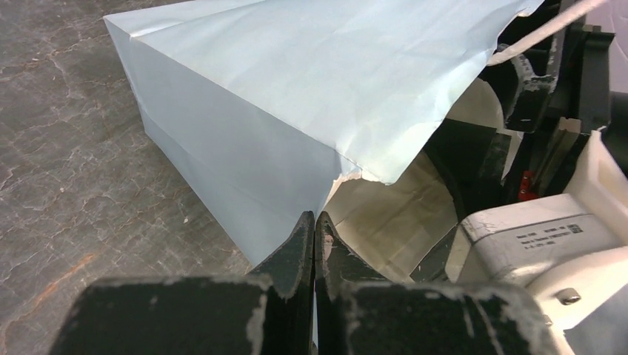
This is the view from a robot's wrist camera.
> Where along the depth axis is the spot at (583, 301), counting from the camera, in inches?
Estimated at 3.8 in.
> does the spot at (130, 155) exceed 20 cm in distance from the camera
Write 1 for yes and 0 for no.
1
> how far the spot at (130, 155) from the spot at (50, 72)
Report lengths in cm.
About 10.2 cm apart.
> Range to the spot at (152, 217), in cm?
The camera is 30.8 cm from the spot at (152, 217).
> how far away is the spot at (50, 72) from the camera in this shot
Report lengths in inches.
That's 11.6 in.
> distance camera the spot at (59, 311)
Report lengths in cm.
Approximately 26.4 cm.
